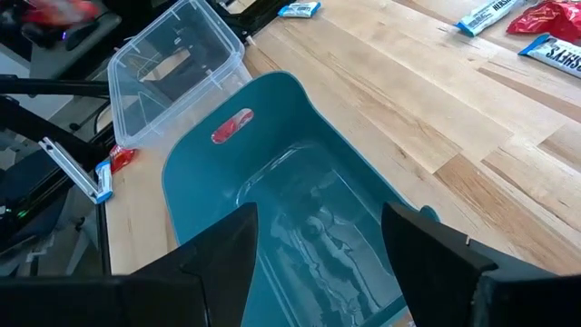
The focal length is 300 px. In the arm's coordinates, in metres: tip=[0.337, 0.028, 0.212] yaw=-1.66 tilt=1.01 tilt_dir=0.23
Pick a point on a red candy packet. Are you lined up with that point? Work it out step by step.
Red candy packet: pixel (554, 17)
Where the gripper would land if lowered straight down: (412, 300)
Gap right in the image ≈ 0.215 m
Gap up in the image ≈ 0.280 m
Image right, in the arm's axes = (cos(yaw), sin(yaw)) = (cos(-1.66), sin(-1.66)) = (-0.089, -0.996)
Image up, in the arm's axes = (-sin(yaw), cos(yaw)) = (0.996, -0.089)
Move = gap right × image right + gap up × image up = 0.215 × (-0.089, -0.996) + 0.280 × (0.996, -0.089) = (0.260, -0.239) m
Target = tip + move = (0.337, 0.028) + (0.260, -0.239) = (0.597, -0.211) m
Distance to move = √(0.260² + (-0.239)²) = 0.353 m
Lined up (within 0.02 m)? 0.353 ≥ 0.02, so no
